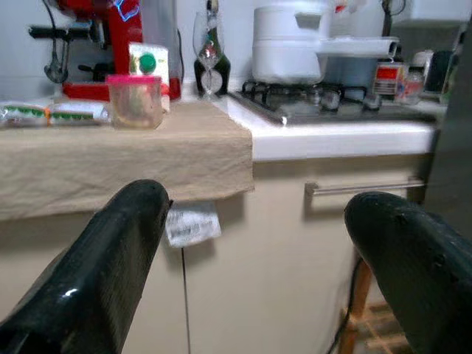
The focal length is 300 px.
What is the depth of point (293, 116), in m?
0.458
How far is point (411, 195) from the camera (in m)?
0.476
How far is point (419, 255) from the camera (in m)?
0.069
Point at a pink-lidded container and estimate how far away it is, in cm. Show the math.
Pixel: (135, 95)
Edge pixels: (110, 102), (161, 102)
Apparent size = 161 − 110 = 51 px
Actual size ≈ 6.6 cm
Depth = focal length × actual size ÷ apparent size = 300 × 6.6 ÷ 51 = 38.8 cm
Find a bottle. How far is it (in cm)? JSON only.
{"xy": [220, 73], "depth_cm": 78.0}
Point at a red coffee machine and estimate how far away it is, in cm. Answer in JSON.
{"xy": [115, 20], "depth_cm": 61.6}
